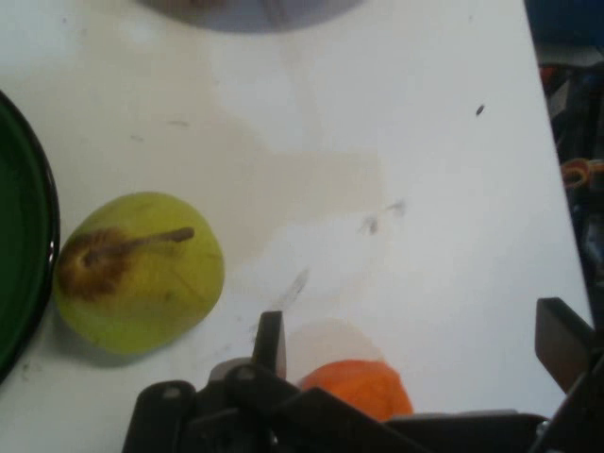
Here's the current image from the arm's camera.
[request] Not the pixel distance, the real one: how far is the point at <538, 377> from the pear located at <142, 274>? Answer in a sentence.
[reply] My estimate is 229 millimetres.
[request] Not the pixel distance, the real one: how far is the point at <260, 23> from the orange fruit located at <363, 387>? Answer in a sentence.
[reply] My estimate is 231 millimetres.
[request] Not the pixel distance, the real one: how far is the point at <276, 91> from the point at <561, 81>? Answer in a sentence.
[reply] My estimate is 472 millimetres.
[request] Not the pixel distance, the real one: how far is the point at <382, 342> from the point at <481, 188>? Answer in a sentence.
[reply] My estimate is 114 millimetres.
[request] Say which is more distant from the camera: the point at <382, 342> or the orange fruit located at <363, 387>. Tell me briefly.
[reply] the point at <382, 342>
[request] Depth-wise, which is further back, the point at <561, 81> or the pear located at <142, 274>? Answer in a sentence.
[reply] I think the point at <561, 81>.
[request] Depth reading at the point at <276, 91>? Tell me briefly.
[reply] 352 millimetres, roughly.
